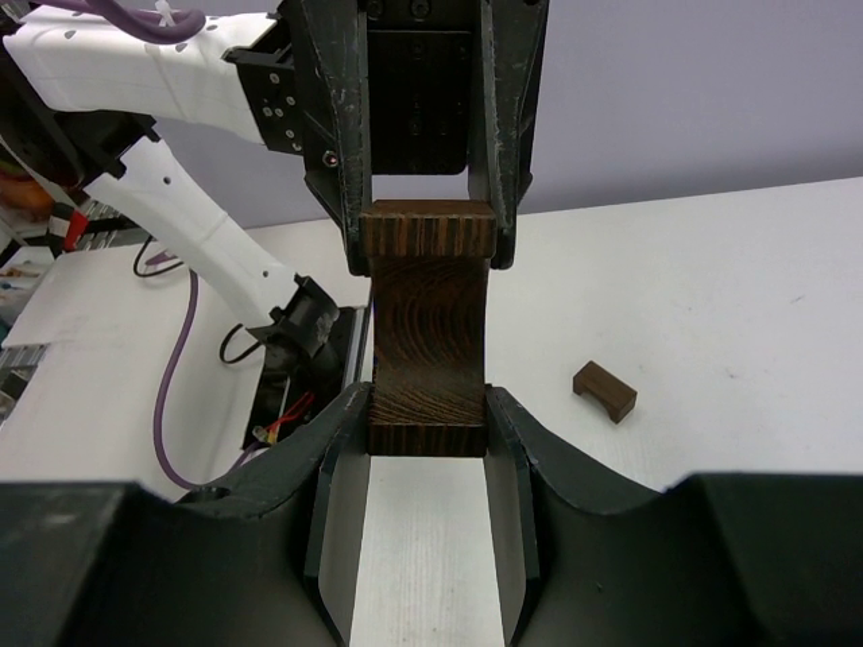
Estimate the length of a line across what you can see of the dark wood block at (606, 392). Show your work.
Physical size ≈ 6.2 cm
Endpoints: (579, 372), (630, 410)
Size in the image = √((630 - 579)² + (410 - 372)²) = 64 px
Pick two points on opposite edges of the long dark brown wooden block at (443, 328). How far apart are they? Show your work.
Physical size ≈ 2.8 cm
Endpoints: (375, 328), (483, 328)
Size in the image = 483 - 375 = 108 px
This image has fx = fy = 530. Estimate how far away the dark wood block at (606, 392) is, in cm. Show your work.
Depth = focal length × physical size / size in the image = 530 × 6.2 / 64 = 51.3 cm
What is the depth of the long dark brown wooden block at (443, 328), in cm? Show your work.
Depth = focal length × physical size / size in the image = 530 × 2.8 / 108 = 13.7 cm
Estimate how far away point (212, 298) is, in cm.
79.3
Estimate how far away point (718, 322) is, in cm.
59.5
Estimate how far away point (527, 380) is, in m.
0.600
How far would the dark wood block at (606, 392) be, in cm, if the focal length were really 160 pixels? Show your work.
Depth = focal length × physical size / size in the image = 160 × 6.2 / 64 = 15.5 cm
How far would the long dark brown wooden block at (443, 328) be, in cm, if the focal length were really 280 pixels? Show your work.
Depth = focal length × physical size / size in the image = 280 × 2.8 / 108 = 7.3 cm
